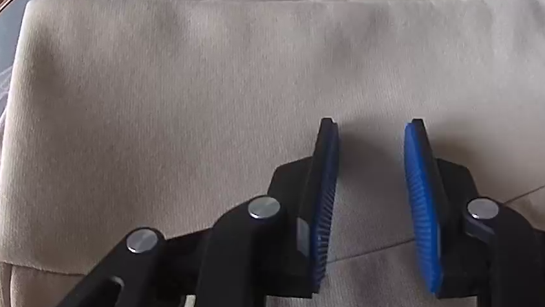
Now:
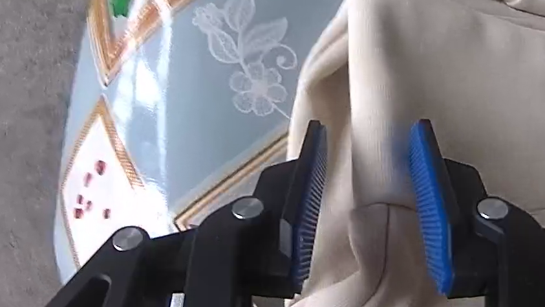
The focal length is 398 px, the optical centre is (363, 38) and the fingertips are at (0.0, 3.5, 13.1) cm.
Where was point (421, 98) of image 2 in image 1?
[81, 131]
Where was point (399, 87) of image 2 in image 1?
[44, 124]
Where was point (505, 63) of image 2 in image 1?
[225, 58]
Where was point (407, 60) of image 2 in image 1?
[63, 88]
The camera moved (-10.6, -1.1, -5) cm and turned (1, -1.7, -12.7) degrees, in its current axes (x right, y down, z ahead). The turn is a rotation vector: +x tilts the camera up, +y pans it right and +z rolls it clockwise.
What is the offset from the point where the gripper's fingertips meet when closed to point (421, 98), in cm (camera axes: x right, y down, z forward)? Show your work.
Match in image 1: (81, 131)
Lens distortion: too large to triangulate
Estimated depth ≈ 14.4 cm
Right of the camera = (x - centre x) * depth / focal length = (421 - 363) * 14.4 / 398 = 2.1 cm
Down from the camera = (y - centre y) * depth / focal length = (98 - 38) * 14.4 / 398 = 2.2 cm
Offset = (right, down, depth) - fingertips = (2.1, 2.2, 14.4) - (0.0, 3.5, 13.1) = (2.1, -1.3, 1.3) cm
Between the fingers? no
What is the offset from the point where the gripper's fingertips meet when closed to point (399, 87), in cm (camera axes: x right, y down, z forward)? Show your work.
Match in image 1: (44, 124)
Lens distortion: too large to triangulate
Estimated depth ≈ 13.9 cm
Right of the camera = (x - centre x) * depth / focal length = (399 - 363) * 13.9 / 398 = 1.3 cm
Down from the camera = (y - centre y) * depth / focal length = (87 - 38) * 13.9 / 398 = 1.7 cm
Offset = (right, down, depth) - fingertips = (1.3, 1.7, 13.9) - (0.0, 3.5, 13.1) = (1.3, -1.8, 0.8) cm
Between the fingers? maybe
